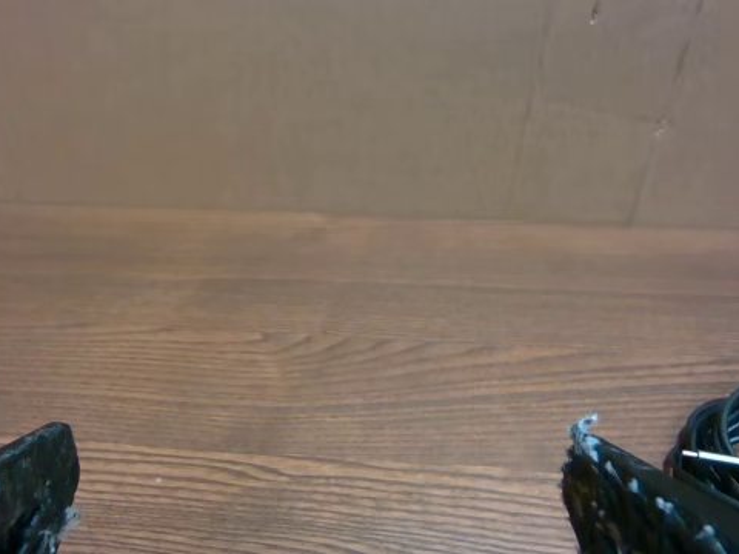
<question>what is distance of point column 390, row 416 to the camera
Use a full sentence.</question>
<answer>Point column 390, row 416 has a depth from the camera of 0.332m.</answer>
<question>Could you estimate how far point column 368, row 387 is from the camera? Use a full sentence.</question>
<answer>Measured from the camera, point column 368, row 387 is 0.356m away.</answer>
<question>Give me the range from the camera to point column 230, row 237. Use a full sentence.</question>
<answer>Point column 230, row 237 has a depth from the camera of 0.554m.</answer>
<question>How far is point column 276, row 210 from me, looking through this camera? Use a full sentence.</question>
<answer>From the look of it, point column 276, row 210 is 0.629m from the camera.</answer>
